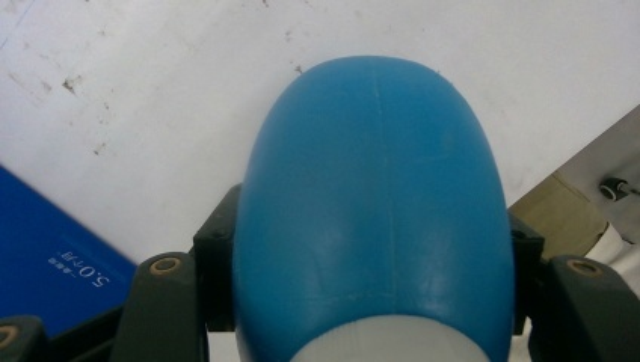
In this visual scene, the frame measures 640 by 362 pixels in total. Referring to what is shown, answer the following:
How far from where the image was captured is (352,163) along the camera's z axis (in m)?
0.071

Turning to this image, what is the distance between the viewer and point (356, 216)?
6.6 cm

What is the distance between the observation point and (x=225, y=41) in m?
0.194

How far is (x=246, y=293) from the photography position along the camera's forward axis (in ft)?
0.223

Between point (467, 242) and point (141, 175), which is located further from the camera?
point (141, 175)

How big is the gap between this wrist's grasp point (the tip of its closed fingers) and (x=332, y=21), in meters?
0.128

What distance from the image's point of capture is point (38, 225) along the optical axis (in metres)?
0.206

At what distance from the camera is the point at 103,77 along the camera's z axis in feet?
0.656

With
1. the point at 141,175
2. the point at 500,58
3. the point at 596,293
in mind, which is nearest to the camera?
the point at 596,293

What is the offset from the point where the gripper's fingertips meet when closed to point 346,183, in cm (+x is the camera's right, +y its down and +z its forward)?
(-0.4, -0.7, -4.5)

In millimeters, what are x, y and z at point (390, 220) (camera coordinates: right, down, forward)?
(14, 8, 65)

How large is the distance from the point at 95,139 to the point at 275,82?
12.4cm

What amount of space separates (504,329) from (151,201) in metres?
0.221

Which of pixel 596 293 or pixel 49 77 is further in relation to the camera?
pixel 49 77

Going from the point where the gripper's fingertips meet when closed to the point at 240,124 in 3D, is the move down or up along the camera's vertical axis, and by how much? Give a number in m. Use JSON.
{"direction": "up", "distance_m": 0.044}

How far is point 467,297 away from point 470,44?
0.181 meters

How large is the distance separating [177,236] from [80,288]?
0.062 metres

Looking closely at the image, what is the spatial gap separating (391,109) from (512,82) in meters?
0.168

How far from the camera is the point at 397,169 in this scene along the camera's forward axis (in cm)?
7.0

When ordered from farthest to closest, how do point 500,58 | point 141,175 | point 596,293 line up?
1. point 141,175
2. point 500,58
3. point 596,293

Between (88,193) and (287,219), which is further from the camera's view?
(88,193)

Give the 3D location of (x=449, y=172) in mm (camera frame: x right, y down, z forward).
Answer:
(28, -2, 72)

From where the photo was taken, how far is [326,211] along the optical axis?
67 millimetres

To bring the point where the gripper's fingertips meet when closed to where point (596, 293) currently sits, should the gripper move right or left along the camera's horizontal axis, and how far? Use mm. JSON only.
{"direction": "right", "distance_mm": 43}

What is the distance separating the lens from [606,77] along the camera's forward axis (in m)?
0.202

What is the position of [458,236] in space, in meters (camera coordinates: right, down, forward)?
(0.028, 0.011, 0.066)
